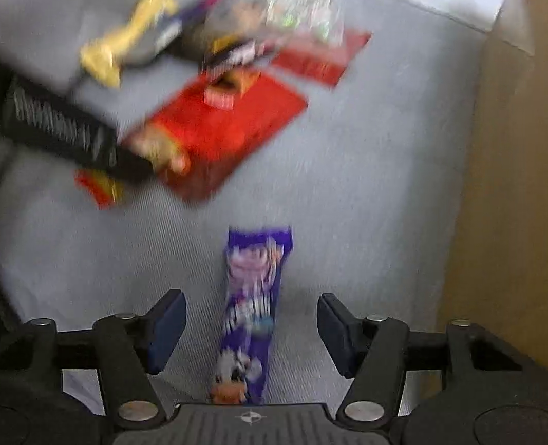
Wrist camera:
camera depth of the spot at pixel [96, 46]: 25.7 centimetres
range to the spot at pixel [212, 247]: 20.6 centimetres
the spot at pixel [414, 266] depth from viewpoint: 20.4 centimetres
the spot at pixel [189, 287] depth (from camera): 19.6 centimetres
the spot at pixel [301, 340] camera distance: 18.3 centimetres
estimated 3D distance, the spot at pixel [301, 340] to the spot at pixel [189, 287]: 6.4 centimetres
